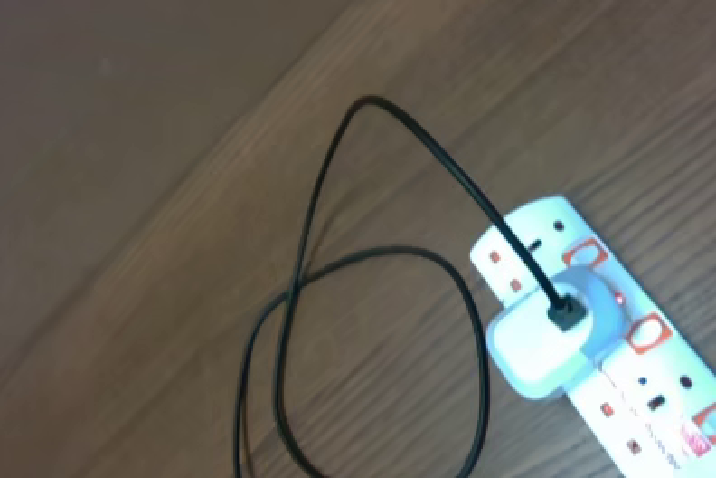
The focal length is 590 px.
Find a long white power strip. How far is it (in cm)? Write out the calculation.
Pixel: (687, 446)
Edges: (578, 408), (680, 333)
Span in pixels = sqrt((680 - 578)^2 + (408 - 333)^2) = 127 px
Actual span ≈ 6.4 cm
Depth = focal length * actual span / span in pixels = 590 * 6.4 / 127 = 29.7 cm
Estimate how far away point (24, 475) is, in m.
0.57
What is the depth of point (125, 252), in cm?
55.5
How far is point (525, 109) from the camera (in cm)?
38.1
